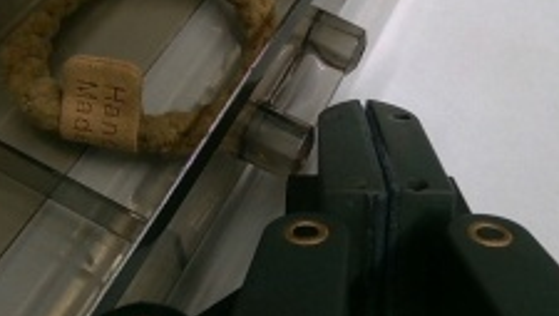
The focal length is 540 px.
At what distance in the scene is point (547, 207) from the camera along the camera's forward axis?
11.3cm

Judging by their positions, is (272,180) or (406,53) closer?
(272,180)

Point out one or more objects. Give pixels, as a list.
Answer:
- clear knob (274, 140)
- tan woven bracelet (140, 38)

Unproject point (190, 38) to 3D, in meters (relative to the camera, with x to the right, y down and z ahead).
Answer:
(-0.021, -0.028, 0.125)

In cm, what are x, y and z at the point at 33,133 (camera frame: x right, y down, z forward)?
(-4.9, -0.5, 11.2)

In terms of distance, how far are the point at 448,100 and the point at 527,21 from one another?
0.120ft

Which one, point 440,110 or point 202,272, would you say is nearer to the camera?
point 202,272

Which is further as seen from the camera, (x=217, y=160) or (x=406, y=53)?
(x=406, y=53)

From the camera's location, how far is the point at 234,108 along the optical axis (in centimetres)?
9.7

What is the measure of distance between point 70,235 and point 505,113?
9.6 cm

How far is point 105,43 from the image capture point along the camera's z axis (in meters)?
0.123

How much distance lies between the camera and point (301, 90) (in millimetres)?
101

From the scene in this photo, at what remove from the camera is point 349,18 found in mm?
131

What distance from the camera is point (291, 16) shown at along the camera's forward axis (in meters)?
0.114

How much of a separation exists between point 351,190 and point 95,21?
8.2 centimetres

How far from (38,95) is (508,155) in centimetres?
10.0

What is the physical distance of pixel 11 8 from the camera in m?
0.075

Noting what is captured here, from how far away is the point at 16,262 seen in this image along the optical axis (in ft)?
0.332
